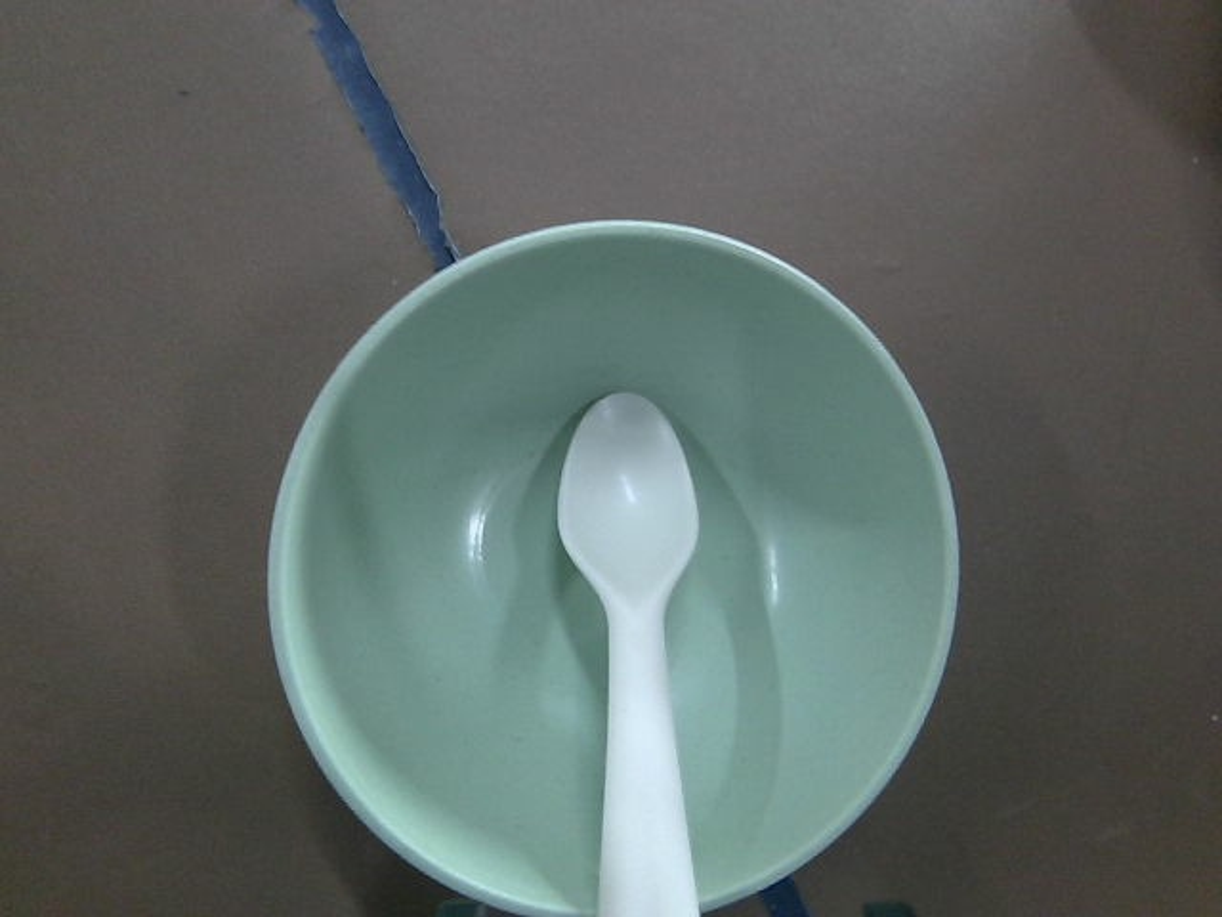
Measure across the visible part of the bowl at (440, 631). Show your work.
Physical size ≈ 13.7 cm
Edges: (270, 568), (955, 568)
Size in the image = 955 − 270 = 685 px
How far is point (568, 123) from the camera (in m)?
0.227
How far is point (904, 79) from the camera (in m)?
0.246
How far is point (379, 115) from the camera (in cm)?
21.7
